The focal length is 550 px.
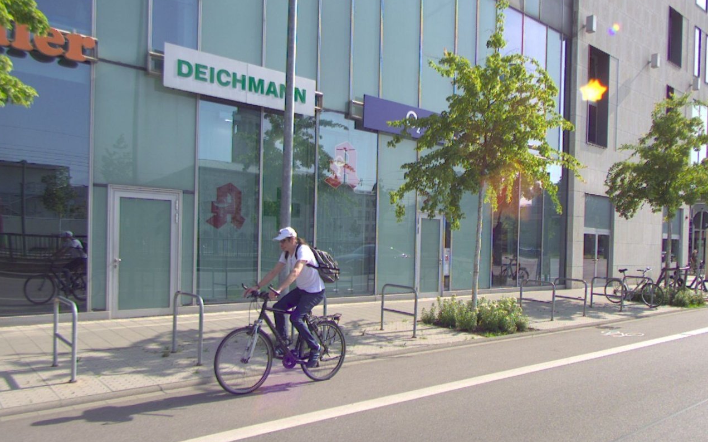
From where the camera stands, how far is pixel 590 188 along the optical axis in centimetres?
2117

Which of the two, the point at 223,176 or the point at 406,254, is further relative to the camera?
the point at 406,254

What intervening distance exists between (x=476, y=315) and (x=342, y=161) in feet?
24.5

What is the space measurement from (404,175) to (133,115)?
5.24 meters

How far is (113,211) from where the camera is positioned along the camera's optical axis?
10253 mm

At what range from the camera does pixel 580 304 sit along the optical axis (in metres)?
15.5

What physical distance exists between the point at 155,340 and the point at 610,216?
19.7 meters

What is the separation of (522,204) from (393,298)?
33.4 feet

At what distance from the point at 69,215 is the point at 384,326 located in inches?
235

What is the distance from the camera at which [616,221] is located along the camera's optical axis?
2260 cm

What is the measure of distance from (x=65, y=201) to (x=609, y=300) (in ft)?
48.5

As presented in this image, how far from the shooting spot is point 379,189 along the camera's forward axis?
47.6 feet

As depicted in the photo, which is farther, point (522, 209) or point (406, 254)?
point (522, 209)

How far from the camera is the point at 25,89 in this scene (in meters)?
6.21

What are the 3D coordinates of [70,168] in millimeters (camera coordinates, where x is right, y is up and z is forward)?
(-4989, 888, 9785)

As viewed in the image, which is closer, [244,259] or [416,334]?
[416,334]

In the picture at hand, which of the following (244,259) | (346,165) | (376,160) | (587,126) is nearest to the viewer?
(376,160)

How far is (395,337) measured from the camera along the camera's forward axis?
932 cm

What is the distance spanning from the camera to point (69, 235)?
9.71 m

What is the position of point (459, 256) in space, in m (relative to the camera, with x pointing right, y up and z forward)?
(3.19, -1.04, 16.61)

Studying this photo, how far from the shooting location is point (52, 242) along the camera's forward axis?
959 centimetres

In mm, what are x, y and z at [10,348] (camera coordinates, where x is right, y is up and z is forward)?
(-4659, -1663, 7440)

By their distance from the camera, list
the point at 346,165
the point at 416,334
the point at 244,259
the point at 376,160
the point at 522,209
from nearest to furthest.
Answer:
the point at 416,334
the point at 376,160
the point at 346,165
the point at 522,209
the point at 244,259
